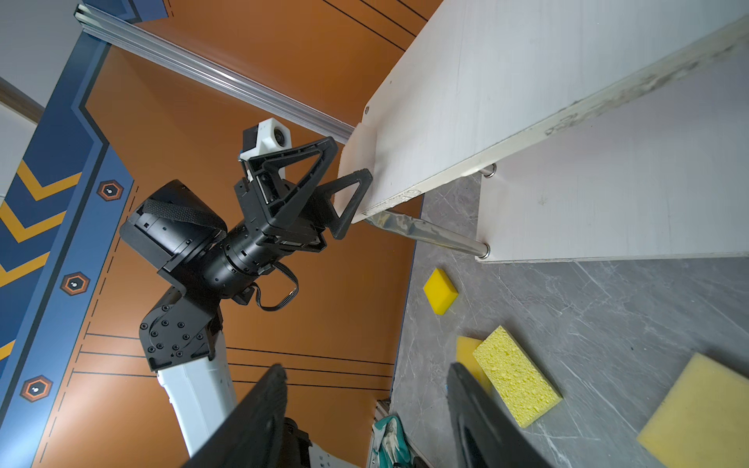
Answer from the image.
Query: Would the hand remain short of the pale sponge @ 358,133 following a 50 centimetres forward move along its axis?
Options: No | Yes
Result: No
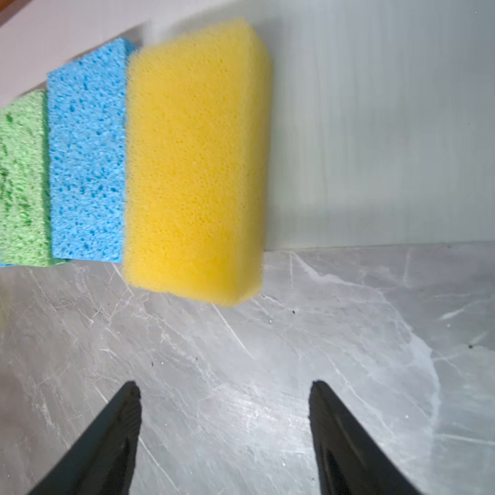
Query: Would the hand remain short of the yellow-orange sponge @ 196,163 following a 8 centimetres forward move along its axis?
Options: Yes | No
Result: No
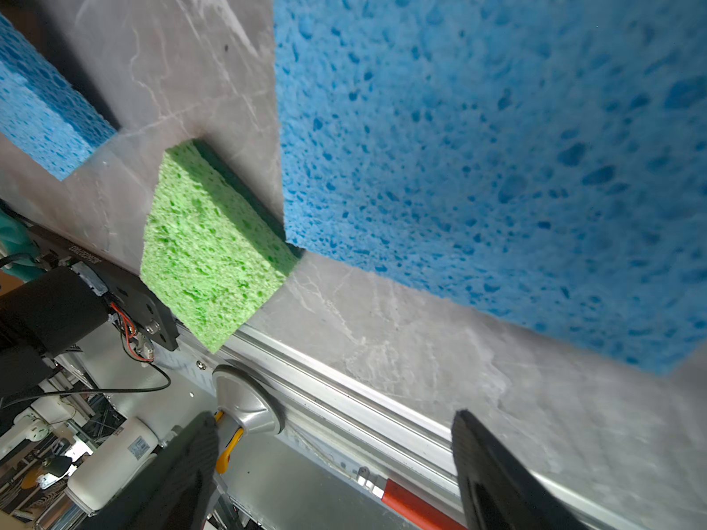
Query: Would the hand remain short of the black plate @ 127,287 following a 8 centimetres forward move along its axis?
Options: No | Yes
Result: Yes
